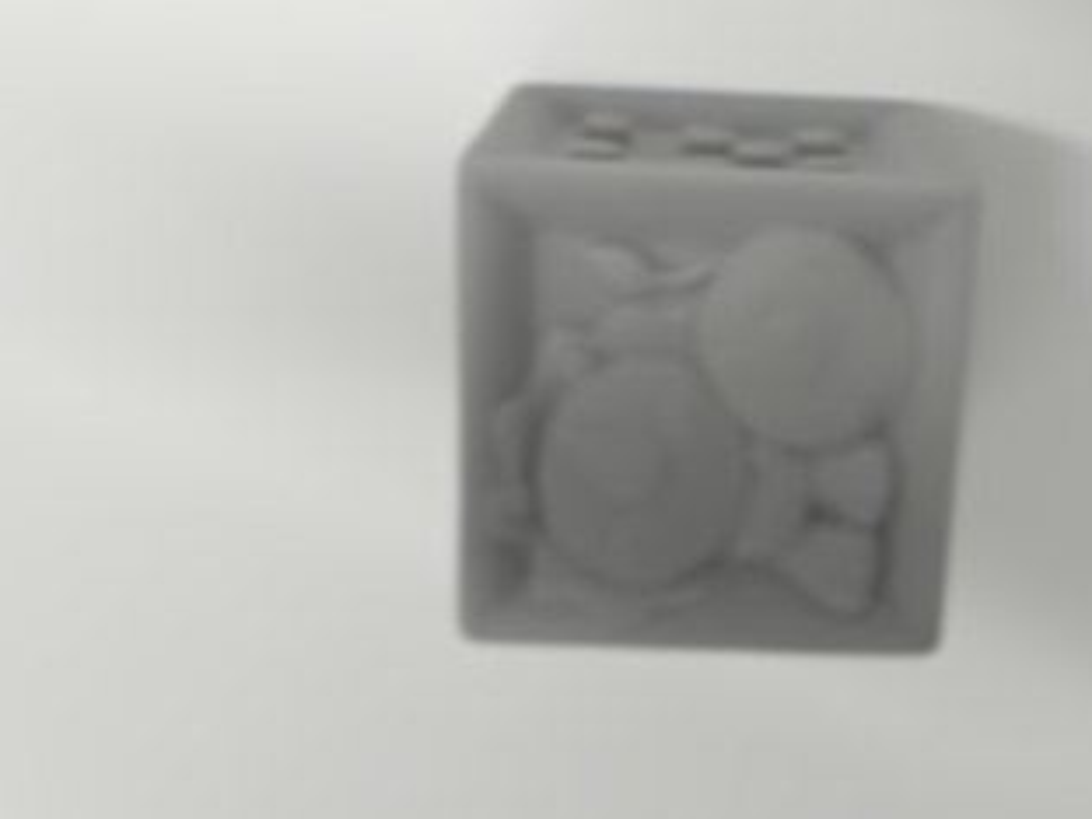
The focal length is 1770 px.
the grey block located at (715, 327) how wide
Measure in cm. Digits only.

5.3

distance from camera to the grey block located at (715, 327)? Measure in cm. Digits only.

18.7

